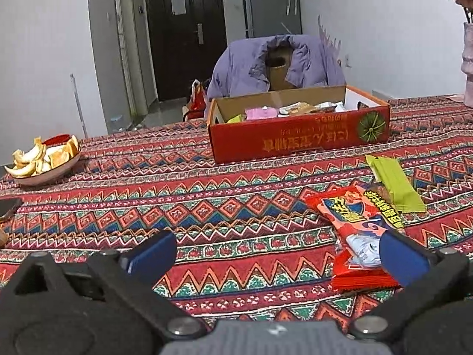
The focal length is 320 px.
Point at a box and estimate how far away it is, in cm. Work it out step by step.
Pixel: (235, 142)
Edge pixels: (209, 132), (389, 109)
Apparent size = sqrt((389 - 209)**2 + (132 - 109)**2) = 181 px
Physical size ~ 32.4 cm
Depth = focal length * physical size / apparent size = 320 * 32.4 / 181 = 57.3 cm
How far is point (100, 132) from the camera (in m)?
2.679
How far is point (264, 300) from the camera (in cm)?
26.4
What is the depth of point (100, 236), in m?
0.355
